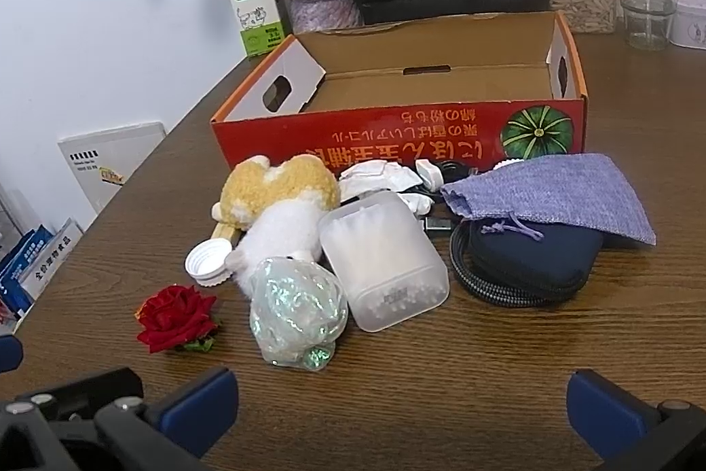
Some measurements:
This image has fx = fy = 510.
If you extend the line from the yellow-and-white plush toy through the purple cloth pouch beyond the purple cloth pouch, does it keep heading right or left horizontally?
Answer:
Right
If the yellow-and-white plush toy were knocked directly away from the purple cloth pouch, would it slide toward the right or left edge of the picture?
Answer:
Left
